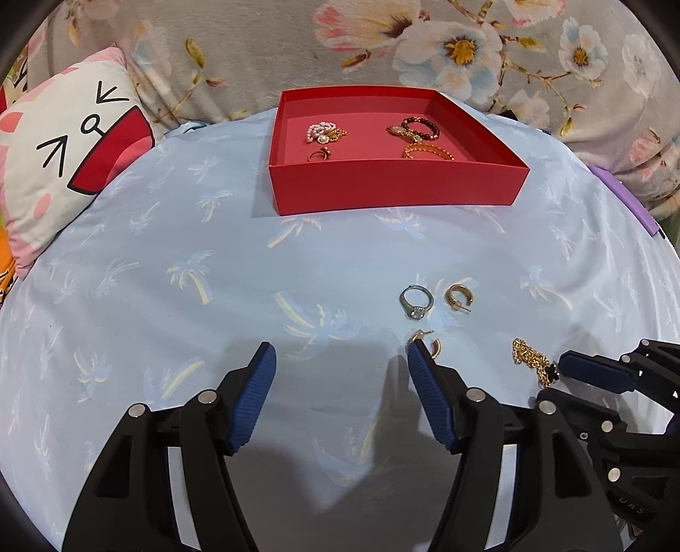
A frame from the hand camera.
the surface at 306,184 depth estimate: 0.189 m
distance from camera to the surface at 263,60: 0.329 m
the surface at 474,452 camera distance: 0.049 m
